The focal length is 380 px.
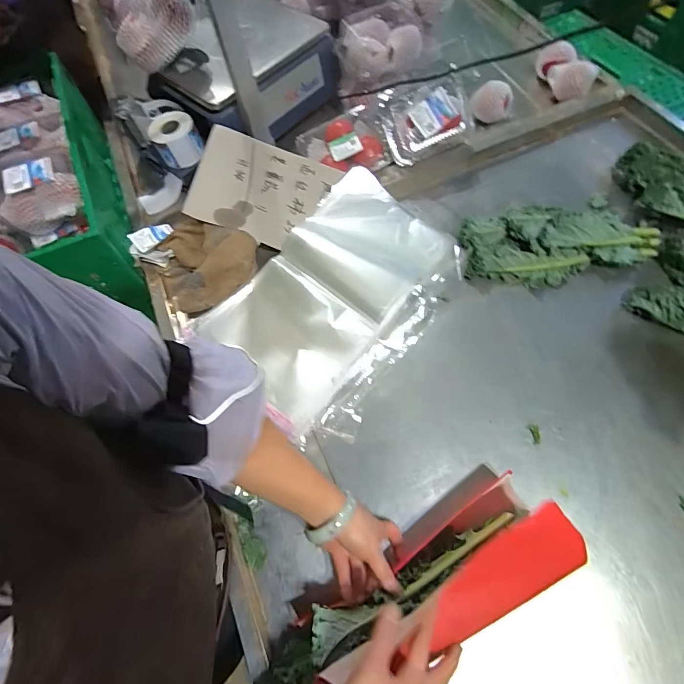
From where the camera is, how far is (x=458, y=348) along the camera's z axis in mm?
651

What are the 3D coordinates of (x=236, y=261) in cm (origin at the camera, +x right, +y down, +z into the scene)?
(-18.9, -14.5, 69.2)

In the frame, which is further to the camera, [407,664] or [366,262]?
[366,262]

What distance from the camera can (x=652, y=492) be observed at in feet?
1.737

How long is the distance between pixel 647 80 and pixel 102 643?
1.597m

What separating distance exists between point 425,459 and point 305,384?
21.7cm

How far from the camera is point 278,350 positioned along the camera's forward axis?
638 mm

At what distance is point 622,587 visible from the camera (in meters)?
0.492

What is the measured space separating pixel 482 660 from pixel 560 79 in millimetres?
1112

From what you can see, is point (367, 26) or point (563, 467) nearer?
point (563, 467)

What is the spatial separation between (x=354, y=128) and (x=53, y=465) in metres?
0.775

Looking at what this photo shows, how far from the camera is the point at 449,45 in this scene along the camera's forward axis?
3.127 feet

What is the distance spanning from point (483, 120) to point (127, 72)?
1081 mm

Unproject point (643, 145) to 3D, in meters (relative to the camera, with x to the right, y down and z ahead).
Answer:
(0.593, -0.386, 0.757)

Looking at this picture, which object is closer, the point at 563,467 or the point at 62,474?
the point at 62,474

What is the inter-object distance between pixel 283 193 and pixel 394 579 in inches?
26.01

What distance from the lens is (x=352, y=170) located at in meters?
0.742

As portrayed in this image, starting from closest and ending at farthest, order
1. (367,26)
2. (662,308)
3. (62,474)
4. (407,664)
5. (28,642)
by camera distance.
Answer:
(28,642)
(62,474)
(407,664)
(662,308)
(367,26)

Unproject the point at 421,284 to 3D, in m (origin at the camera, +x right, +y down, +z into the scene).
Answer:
(0.141, -0.102, 0.681)

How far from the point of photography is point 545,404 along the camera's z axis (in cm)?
59.5

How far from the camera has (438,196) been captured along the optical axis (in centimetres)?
80.1

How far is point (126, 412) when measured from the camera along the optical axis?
0.287 meters

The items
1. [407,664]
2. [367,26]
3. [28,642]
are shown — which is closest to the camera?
[28,642]
